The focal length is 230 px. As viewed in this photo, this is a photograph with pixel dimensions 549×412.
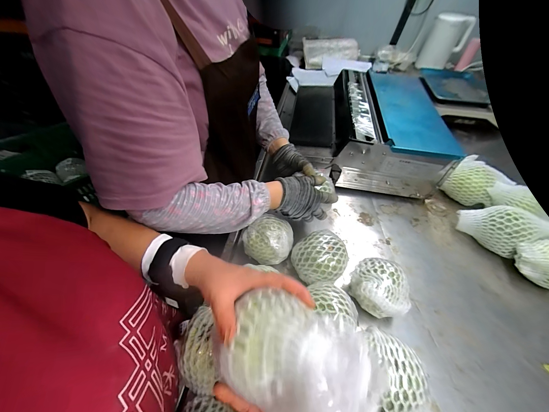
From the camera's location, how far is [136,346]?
0.206 metres

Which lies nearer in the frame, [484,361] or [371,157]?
[484,361]

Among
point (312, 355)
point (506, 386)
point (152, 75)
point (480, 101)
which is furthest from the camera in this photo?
point (480, 101)

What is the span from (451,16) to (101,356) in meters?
1.675

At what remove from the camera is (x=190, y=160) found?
335 mm

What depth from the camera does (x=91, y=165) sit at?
283 mm

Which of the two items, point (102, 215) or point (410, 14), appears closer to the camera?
point (102, 215)

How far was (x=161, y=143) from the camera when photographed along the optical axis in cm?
29.1

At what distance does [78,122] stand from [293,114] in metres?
0.625

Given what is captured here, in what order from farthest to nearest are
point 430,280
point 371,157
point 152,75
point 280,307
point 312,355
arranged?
point 371,157 > point 430,280 > point 152,75 > point 280,307 > point 312,355

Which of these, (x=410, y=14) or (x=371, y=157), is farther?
(x=410, y=14)

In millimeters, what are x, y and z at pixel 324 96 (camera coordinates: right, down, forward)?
(181, -395, 837)

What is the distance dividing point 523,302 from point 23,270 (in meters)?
0.800

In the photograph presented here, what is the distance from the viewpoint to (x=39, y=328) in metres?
0.152

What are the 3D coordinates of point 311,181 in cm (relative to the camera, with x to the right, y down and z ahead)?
(7.6, -4.9, 47.0)

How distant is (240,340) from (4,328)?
0.515 ft

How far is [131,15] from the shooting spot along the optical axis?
234 millimetres

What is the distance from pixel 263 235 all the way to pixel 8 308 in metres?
0.359

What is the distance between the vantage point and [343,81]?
79.4 cm

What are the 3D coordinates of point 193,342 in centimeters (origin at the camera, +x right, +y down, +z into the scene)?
(-11.7, 19.6, 33.2)

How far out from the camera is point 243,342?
0.682 feet

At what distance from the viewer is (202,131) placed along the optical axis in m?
0.405

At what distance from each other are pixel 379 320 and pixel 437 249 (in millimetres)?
251
